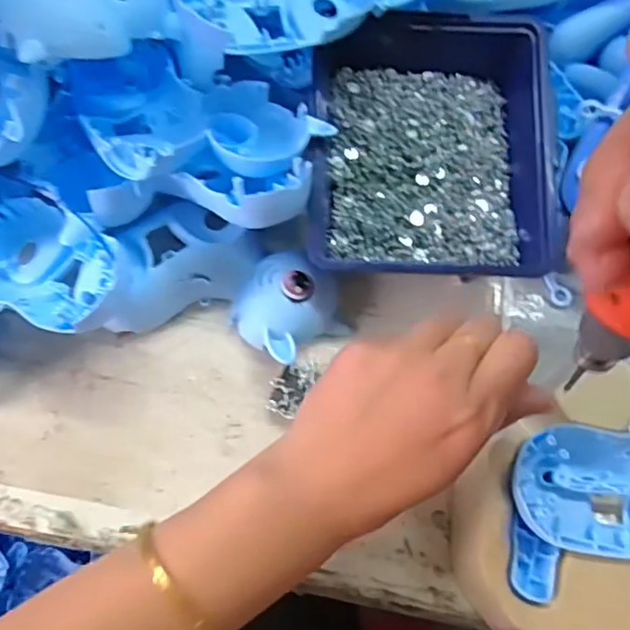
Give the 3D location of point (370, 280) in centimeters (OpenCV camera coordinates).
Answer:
(3.7, -2.3, 38.0)

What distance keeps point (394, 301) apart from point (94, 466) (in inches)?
8.21

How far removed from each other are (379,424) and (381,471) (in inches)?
0.74

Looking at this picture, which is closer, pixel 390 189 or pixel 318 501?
pixel 318 501

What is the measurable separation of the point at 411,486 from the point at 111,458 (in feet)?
0.618

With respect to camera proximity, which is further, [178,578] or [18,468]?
[18,468]

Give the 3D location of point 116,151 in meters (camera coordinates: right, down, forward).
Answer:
(-0.105, -0.086, 0.309)

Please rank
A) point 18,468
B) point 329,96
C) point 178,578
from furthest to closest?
point 329,96 > point 18,468 > point 178,578

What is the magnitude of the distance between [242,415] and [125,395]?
0.072 meters

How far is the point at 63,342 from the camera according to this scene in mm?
359

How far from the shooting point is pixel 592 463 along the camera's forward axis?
1.018 ft

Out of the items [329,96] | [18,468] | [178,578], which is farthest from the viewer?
[329,96]

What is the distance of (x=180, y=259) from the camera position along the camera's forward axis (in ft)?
1.153

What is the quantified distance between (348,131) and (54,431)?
0.256 m

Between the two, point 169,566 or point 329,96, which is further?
point 329,96

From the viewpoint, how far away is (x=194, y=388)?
0.355 metres

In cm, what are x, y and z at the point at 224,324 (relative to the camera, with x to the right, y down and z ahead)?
(-5.8, 0.6, 37.2)

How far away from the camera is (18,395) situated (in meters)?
0.346

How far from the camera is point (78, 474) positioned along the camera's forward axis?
1.100ft

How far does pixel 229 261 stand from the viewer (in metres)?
0.360

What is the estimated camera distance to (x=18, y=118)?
0.943 feet

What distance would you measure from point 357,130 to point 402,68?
58 millimetres

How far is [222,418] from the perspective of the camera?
34.9 cm
